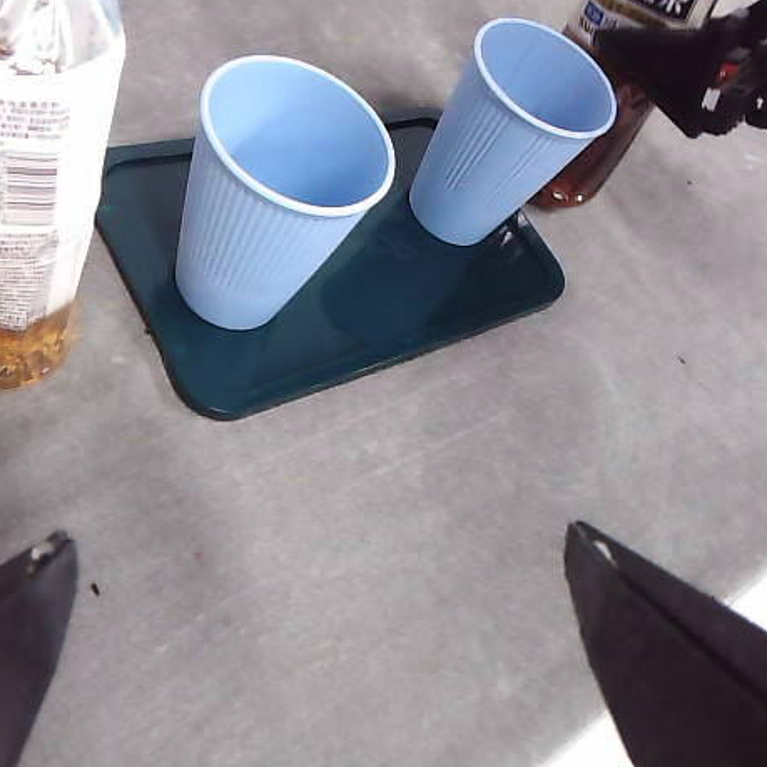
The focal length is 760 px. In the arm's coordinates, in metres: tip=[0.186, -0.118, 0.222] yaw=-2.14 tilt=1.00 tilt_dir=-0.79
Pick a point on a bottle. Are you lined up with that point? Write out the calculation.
Bottle: pixel (4, 55)
Where the gripper would land if lowered straight down: (155, 744)
Gap right in the picture ≈ -0.078 m
Gap up in the picture ≈ 0.127 m
Picture right, in the arm's axes = (cos(yaw), sin(yaw)) = (cos(-2.14), sin(-2.14)) = (-0.539, -0.842)
Picture up, in the arm's axes = (-sin(yaw), cos(yaw)) = (0.842, -0.539)
Move = gap right × picture right + gap up × picture up = -0.078 × (-0.539, -0.842) + 0.127 × (0.842, -0.539) = (0.149, -0.003) m
Goal = tip + move = (0.186, -0.118) + (0.149, -0.003) = (0.335, -0.121) m
Length of the move = √(0.149² + (-0.003)²) = 0.149 m
Lined up (within 0.02 m)? 0.149 ≥ 0.02, so no
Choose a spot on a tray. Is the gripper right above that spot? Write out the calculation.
Tray: pixel (398, 294)
Where the gripper would land if lowered straight down: (155, 744)
Gap right in the picture ≈ 0.106 m
Gap up in the picture ≈ 0.231 m
Picture right, in the arm's axes = (cos(yaw), sin(yaw)) = (cos(-2.14), sin(-2.14)) = (-0.539, -0.842)
Picture up, in the arm's axes = (-sin(yaw), cos(yaw)) = (0.842, -0.539)
Move = gap right × picture right + gap up × picture up = 0.106 × (-0.539, -0.842) + 0.231 × (0.842, -0.539) = (0.137, -0.214) m
Goal = tip + move = (0.186, -0.118) + (0.137, -0.214) = (0.323, -0.332) m
Length of the move = √(0.137² + (-0.214)²) = 0.254 m
Lined up (within 0.02 m)? 0.254 ≥ 0.02, so no
